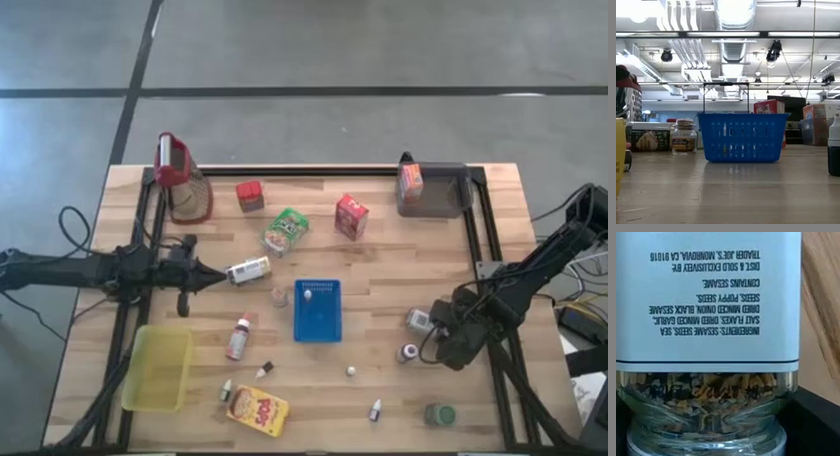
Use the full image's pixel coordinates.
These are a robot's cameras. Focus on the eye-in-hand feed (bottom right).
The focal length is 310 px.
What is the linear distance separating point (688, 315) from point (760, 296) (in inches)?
0.61

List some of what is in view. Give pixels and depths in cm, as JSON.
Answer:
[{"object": "spice jar", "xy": [702, 264], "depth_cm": 6.5}]

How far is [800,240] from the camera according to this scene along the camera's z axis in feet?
0.23

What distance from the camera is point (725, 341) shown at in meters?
0.07

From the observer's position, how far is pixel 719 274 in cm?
6.6

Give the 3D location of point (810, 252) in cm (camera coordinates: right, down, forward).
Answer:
(2.8, -3.2, 11.4)

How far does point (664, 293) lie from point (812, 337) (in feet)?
0.23

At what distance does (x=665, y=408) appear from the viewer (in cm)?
6.9

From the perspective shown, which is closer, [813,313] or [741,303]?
[741,303]

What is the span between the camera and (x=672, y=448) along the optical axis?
0.07m

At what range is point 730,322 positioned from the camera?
2.64 inches

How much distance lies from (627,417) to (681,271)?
43mm

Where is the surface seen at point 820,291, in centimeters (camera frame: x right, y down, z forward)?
(3.2, -1.9, 11.6)

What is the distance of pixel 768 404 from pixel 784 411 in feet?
0.07

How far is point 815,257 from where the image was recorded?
0.11m

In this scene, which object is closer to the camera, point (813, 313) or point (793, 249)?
point (793, 249)

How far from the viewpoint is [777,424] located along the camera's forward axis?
0.272 feet
